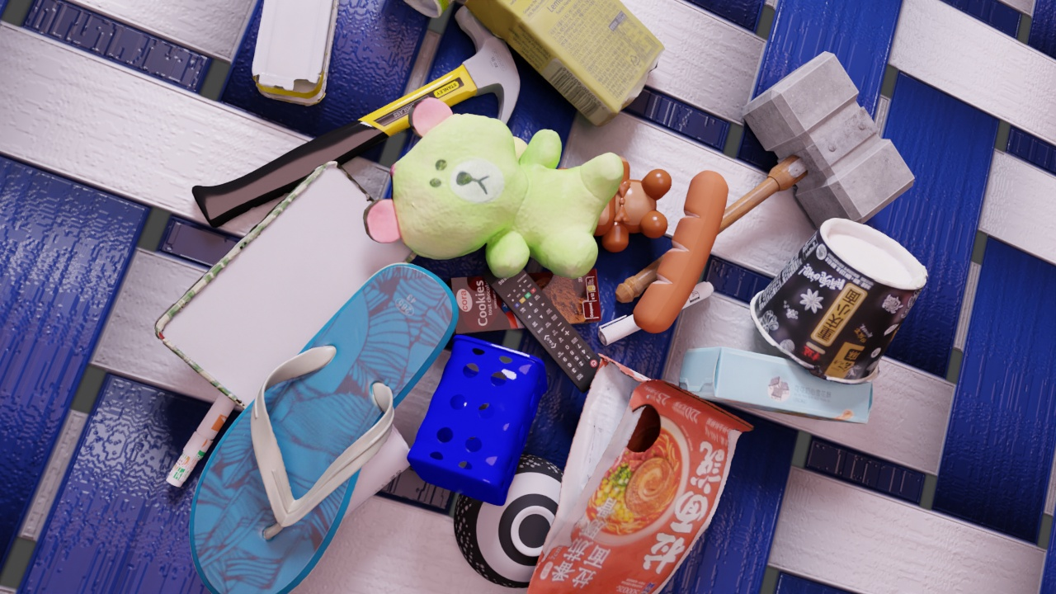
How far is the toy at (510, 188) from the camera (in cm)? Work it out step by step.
Opposite edges: (370, 206), (593, 266)
Actual size ≈ 20.3 cm
Size in the image = √((593 − 370)² + (266 − 206)²) = 231 px
Focal length ≈ 760 px
Distance = focal length × actual size / size in the image = 760 × 20.3 / 231 = 66.8 cm
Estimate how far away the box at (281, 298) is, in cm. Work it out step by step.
Opposite edges: (187, 364), (369, 198)
Actual size ≈ 20.9 cm
Size in the image = √((369 − 187)² + (364 − 198)²) = 246 px
Distance = focal length × actual size / size in the image = 760 × 20.9 / 246 = 64.6 cm
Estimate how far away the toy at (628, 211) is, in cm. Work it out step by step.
Opposite edges: (652, 170), (623, 250)
Actual size ≈ 8.3 cm
Size in the image = √((652 − 623)² + (250 − 170)²) = 85 px
Distance = focal length × actual size / size in the image = 760 × 8.3 / 85 = 74.2 cm
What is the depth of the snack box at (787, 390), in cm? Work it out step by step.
Opposite edges: (681, 367), (872, 402)
Actual size ≈ 19.4 cm
Size in the image = √((872 − 681)² + (402 − 367)²) = 194 px
Distance = focal length × actual size / size in the image = 760 × 19.4 / 194 = 76.0 cm
